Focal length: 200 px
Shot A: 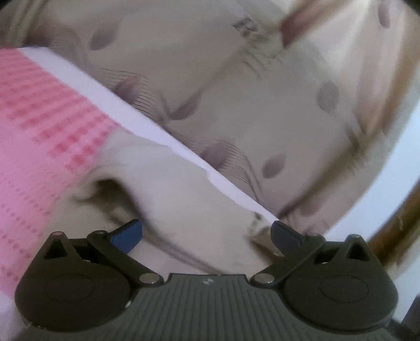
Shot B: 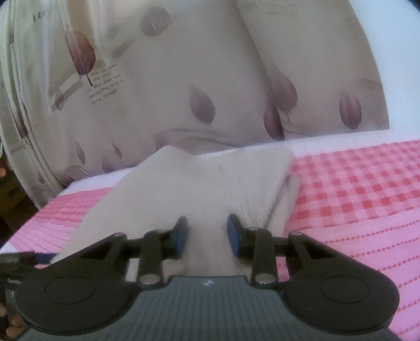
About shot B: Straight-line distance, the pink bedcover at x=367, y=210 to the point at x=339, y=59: 27 cm.
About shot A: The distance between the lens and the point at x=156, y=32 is 33 cm.
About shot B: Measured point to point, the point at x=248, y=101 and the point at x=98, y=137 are 44 cm apart.
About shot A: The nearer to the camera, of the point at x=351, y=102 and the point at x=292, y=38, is the point at x=292, y=38.
